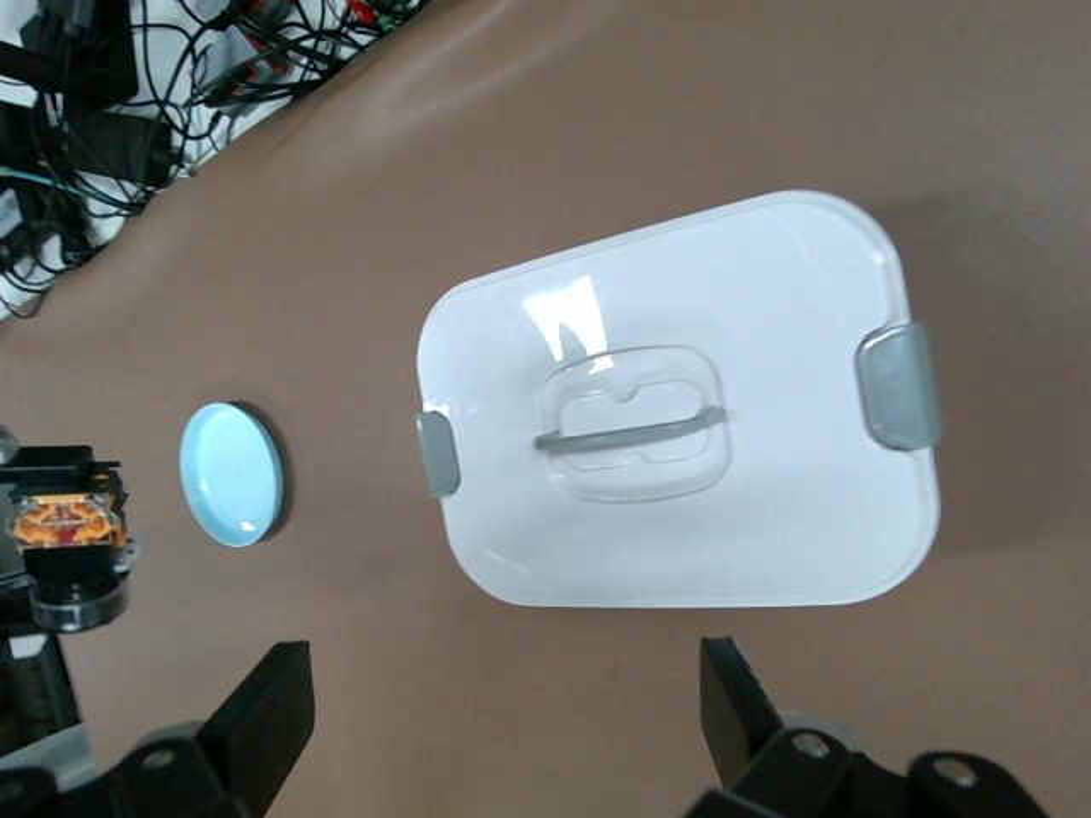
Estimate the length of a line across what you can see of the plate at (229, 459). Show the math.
Actual span ≈ 18.7 cm
Edges: (230, 406), (230, 546)
Span in the image = 546 - 406 = 140 px
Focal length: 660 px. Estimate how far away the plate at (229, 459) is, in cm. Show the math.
Distance from the camera = focal length × actual span / span in the image = 660 × 18.7 / 140 = 88.2 cm
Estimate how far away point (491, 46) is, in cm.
61.4
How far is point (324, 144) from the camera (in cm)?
72.6
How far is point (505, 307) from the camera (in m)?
0.461
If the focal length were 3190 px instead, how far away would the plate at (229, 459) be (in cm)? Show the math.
Distance from the camera = focal length × actual span / span in the image = 3190 × 18.7 / 140 = 426.1 cm
